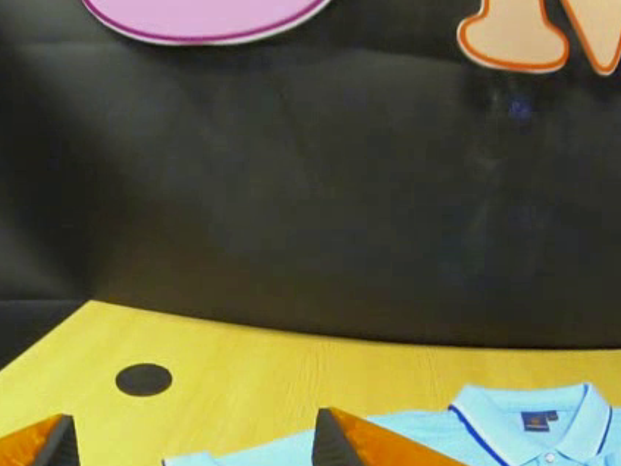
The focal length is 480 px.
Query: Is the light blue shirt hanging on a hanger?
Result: No, the shirt is lying on the table.
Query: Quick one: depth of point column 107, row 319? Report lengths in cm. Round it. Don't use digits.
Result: forty-six centimetres
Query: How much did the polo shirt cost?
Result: I can't tell the shirt's price from the photo.
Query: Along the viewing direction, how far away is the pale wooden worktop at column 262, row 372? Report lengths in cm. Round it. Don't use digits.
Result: forty-one centimetres
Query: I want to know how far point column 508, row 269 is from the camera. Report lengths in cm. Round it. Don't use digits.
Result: forty-four centimetres
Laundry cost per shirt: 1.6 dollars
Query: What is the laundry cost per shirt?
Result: 1.6 dollars
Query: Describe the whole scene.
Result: A light blue polo shirt lies on a yellowish wooden table with a round black spot on its left side. Behind the table is a dark backdrop with parts of colourful cut-out shapes at the top. The orange-tipped fingers of a gripper show along the bottom edge.
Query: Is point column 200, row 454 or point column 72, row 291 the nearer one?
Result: point column 200, row 454
